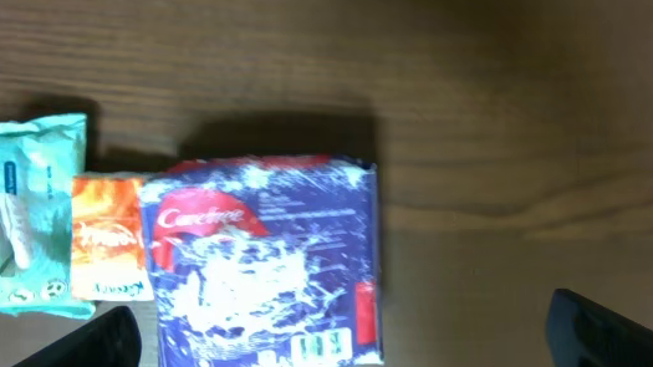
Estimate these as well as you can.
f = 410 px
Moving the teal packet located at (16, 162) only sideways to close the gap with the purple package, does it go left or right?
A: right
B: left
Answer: A
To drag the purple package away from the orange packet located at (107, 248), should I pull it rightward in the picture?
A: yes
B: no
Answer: A
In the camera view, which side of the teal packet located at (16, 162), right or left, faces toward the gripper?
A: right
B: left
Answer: A
